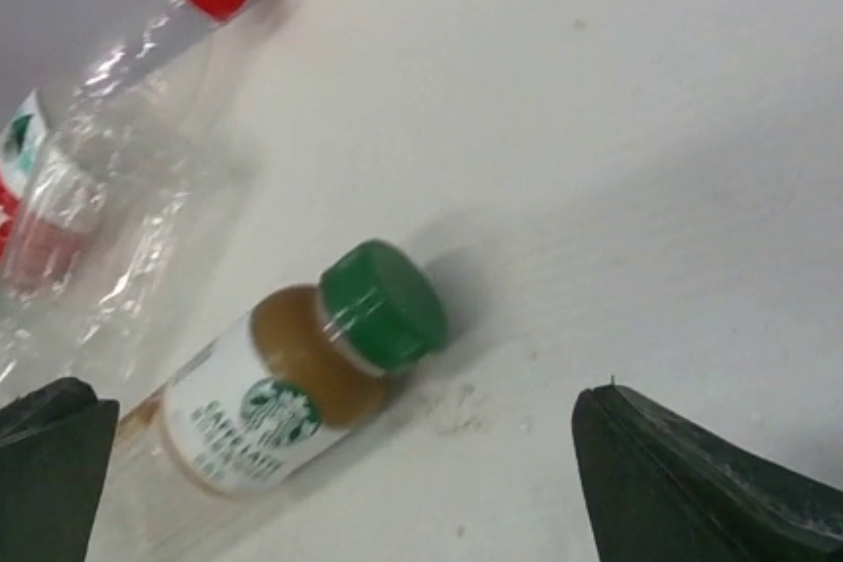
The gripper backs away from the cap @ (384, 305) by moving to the left.
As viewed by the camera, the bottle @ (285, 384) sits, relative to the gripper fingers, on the left.
